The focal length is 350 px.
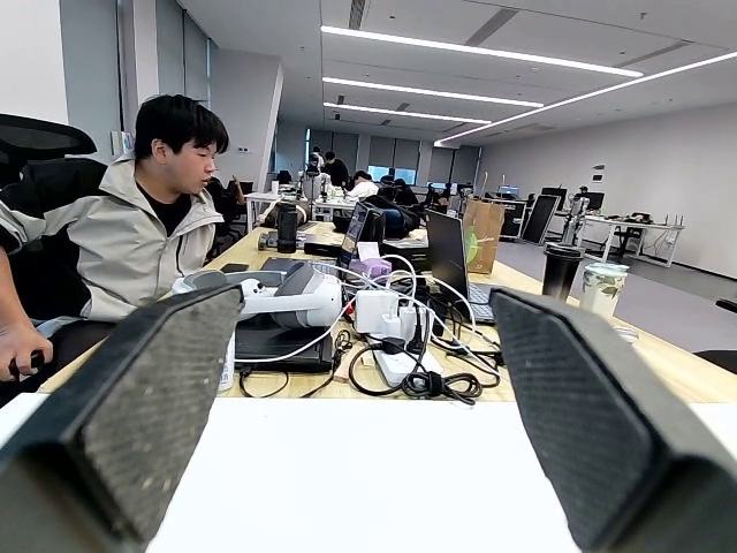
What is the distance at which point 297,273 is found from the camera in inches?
24.90

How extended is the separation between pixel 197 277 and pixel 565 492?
0.712 m

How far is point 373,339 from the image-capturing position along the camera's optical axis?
24.99 inches

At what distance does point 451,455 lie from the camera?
0.406 metres

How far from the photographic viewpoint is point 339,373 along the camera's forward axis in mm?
557

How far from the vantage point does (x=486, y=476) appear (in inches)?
15.03

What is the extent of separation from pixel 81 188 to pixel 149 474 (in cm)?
106.6

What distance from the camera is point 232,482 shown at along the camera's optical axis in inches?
13.57

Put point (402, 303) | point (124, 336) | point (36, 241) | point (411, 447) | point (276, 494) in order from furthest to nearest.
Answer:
point (36, 241)
point (402, 303)
point (411, 447)
point (276, 494)
point (124, 336)

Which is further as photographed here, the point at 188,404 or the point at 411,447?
the point at 411,447

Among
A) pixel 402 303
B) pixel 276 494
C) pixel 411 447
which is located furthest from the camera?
pixel 402 303

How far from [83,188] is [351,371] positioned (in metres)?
0.825

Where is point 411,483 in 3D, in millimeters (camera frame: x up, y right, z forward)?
(-206, 47, 364)

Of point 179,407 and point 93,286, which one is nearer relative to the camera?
point 179,407

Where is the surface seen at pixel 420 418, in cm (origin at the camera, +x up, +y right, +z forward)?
(-17.8, 7.3, 46.5)

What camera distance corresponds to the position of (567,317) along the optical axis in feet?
0.221

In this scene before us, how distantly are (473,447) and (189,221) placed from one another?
2.895ft

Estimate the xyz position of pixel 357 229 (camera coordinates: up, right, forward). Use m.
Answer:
(0.189, -0.029, 1.175)

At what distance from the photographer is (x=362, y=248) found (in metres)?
1.145

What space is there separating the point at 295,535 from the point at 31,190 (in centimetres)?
98.2

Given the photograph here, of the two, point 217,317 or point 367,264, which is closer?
point 217,317

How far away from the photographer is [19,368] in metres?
0.624

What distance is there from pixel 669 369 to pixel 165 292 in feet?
3.845
